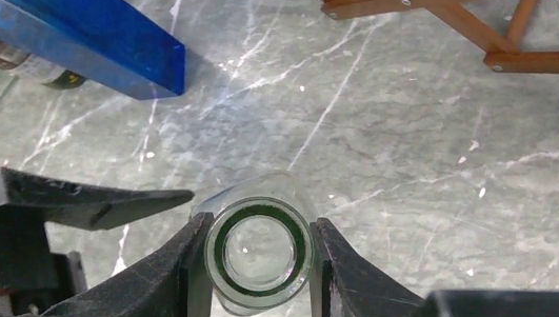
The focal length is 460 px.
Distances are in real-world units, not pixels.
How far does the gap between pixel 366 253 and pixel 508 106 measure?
0.174m

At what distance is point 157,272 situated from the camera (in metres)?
0.093

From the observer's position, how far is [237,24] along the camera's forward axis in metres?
0.480

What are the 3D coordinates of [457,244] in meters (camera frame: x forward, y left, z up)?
(0.380, -0.150, -0.073)

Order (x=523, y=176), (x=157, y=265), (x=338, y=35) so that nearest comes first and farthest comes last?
1. (x=157, y=265)
2. (x=523, y=176)
3. (x=338, y=35)

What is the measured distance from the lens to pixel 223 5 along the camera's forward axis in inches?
19.22

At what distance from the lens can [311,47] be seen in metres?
0.449

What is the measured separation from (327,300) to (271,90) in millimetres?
371

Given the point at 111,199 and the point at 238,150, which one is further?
the point at 238,150

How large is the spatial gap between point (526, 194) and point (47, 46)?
0.399m

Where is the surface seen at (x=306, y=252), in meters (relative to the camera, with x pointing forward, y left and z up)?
(0.130, -0.008, -0.027)

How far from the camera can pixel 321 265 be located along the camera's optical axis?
114mm

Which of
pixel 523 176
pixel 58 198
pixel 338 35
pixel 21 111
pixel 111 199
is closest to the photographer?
pixel 58 198

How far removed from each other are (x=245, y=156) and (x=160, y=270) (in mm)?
362

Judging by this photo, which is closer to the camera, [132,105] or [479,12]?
[479,12]

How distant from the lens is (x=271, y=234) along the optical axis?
133mm

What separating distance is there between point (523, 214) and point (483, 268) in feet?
0.179

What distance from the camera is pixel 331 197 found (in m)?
0.421

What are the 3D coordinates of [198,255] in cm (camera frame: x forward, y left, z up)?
(11.3, 2.0, -2.4)

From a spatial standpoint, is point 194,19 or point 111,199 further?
point 194,19

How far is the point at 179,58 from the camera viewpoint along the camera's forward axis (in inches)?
18.93

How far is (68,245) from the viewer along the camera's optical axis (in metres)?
0.508

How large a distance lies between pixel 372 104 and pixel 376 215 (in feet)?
0.332
